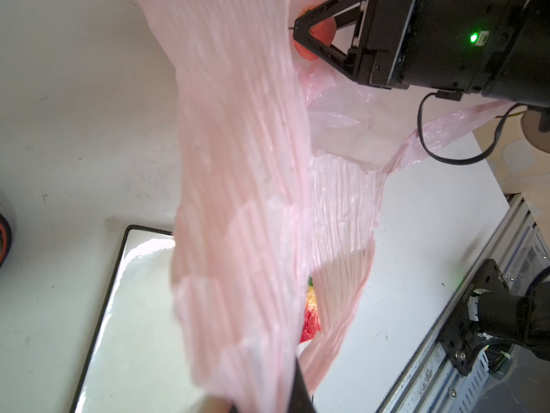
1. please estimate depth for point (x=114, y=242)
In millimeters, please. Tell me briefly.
The camera sees point (x=114, y=242) at a depth of 214 millimeters.
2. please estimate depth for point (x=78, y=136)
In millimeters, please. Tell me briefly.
The camera sees point (x=78, y=136) at a depth of 216 millimeters.
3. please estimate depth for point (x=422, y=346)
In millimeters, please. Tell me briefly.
The camera sees point (x=422, y=346) at a depth of 339 millimeters.
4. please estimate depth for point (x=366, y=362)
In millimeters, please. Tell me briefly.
The camera sees point (x=366, y=362) at a depth of 299 millimeters.
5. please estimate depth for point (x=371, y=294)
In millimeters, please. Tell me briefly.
The camera sees point (x=371, y=294) at a depth of 319 millimeters.
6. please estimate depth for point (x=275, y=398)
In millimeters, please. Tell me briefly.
The camera sees point (x=275, y=398) at a depth of 60 millimeters.
